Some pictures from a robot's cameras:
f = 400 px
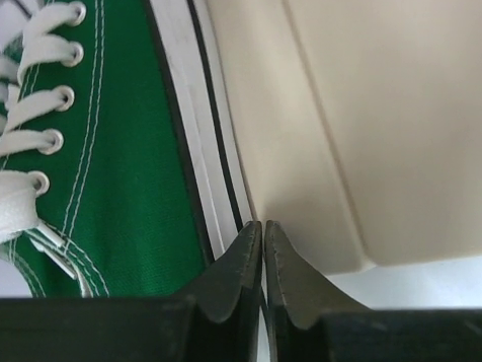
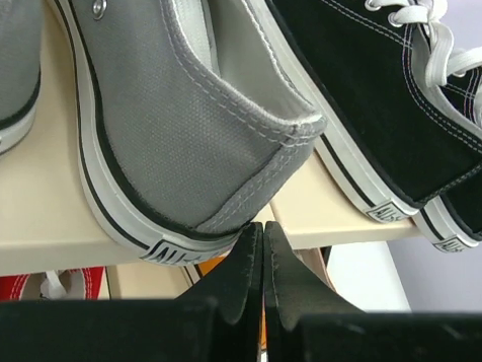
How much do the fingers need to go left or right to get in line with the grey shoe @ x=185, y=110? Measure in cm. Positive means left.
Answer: 2.0
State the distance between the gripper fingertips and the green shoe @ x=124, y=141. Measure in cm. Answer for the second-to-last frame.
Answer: 7.0
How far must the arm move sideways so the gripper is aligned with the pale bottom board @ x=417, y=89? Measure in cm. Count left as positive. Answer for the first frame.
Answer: -4.0
